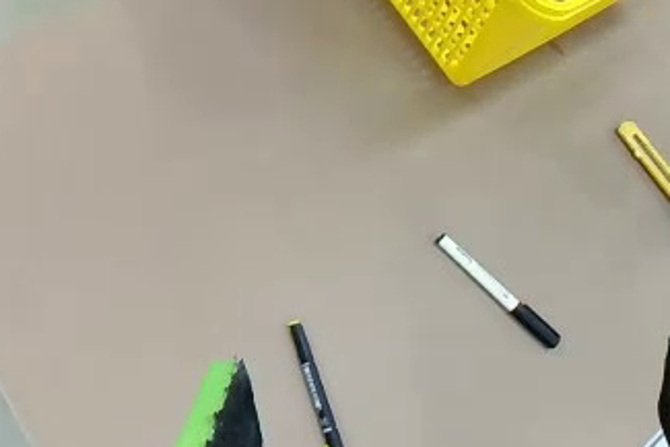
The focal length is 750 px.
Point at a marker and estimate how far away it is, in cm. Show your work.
Position in the image: (522, 314)
Edges: (437, 238), (557, 345)
Span in pixels = √((557 - 437)² + (345 - 238)²) = 161 px
Physical span ≈ 13.9 cm
Distance from the camera = focal length × physical span / span in pixels = 750 × 13.9 / 161 = 64.8 cm
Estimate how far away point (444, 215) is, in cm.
63.5
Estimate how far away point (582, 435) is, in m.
0.588
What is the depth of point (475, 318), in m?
0.604
